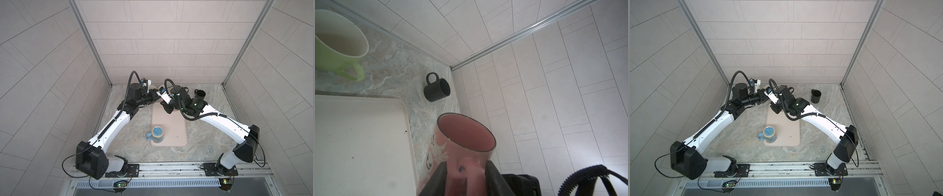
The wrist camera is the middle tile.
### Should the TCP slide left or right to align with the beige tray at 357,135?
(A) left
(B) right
A

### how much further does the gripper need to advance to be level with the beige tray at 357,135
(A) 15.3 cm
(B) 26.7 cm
A

